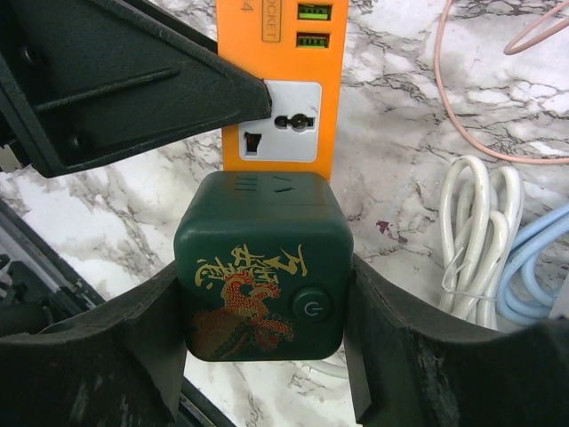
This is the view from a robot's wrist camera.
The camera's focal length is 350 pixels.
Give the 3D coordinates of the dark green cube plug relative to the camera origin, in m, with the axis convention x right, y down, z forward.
(-0.007, 0.008, 0.104)
